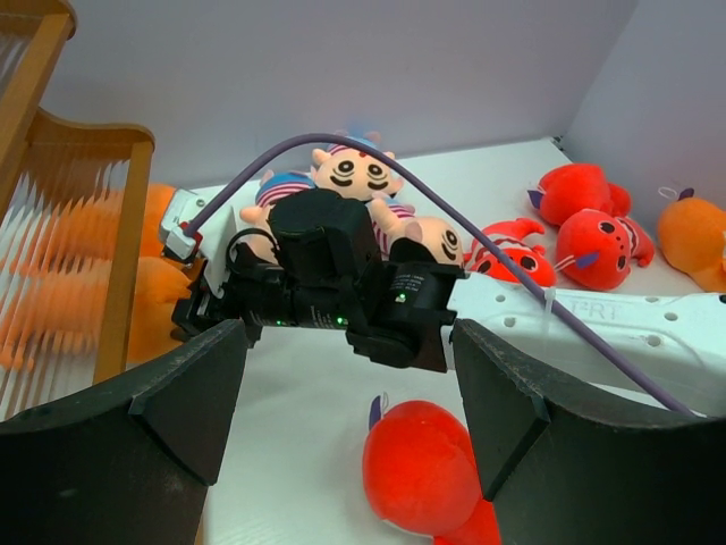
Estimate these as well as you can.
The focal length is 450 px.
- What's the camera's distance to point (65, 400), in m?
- Roughly 0.084 m from the viewpoint.
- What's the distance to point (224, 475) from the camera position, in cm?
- The depth is 44.4 cm.
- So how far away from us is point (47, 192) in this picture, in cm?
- Somewhere near 49.8 cm.
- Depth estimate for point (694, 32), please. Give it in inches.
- 27.3 in, roughly.
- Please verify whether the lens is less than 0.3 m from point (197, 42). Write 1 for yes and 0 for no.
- 0
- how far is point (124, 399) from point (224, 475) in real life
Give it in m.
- Just about 0.414 m.
